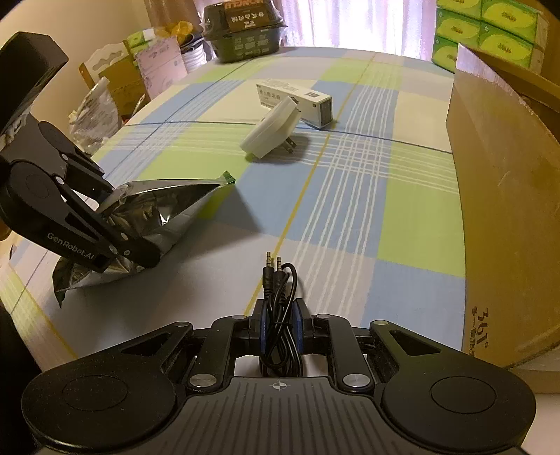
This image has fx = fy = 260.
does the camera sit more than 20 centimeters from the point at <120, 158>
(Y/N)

Y.

